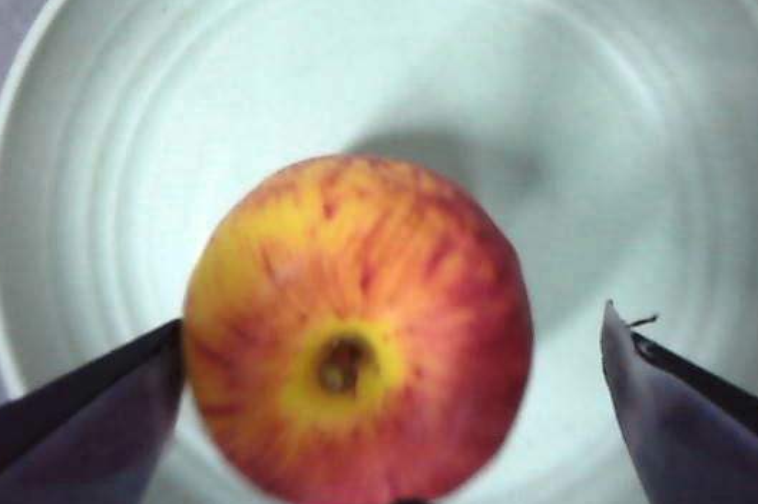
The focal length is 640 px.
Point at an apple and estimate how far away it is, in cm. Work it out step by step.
Position in the image: (358, 328)
Endpoints: (184, 333), (532, 333)
Size in the image = 532 − 184 = 348 px
Actual size ≈ 6.1 cm
Depth = focal length × actual size ÷ size in the image = 640 × 6.1 ÷ 348 = 11.2 cm
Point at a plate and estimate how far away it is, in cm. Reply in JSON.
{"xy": [538, 36], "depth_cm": 16.6}
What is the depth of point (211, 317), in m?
0.109
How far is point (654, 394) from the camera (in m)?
0.112
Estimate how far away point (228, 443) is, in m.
0.109
